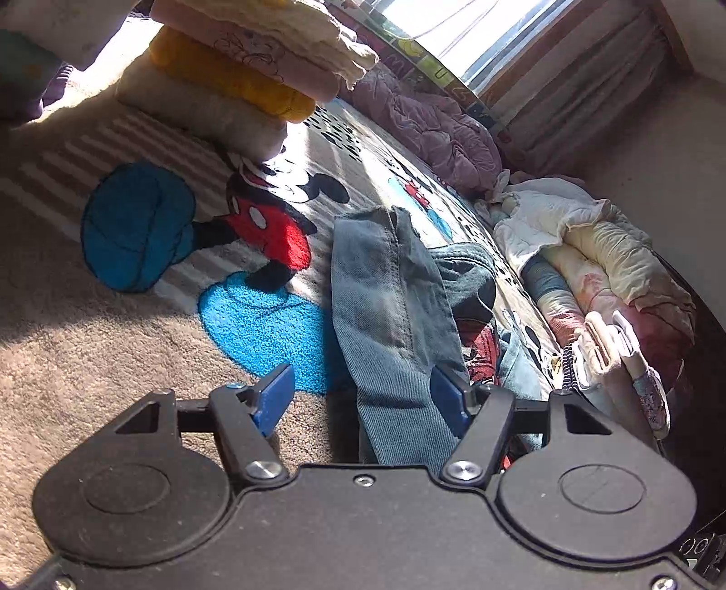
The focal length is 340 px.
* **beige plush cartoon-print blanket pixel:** 91,345
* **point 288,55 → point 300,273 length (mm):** 208
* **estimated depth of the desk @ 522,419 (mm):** desk not found
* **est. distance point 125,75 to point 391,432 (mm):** 385
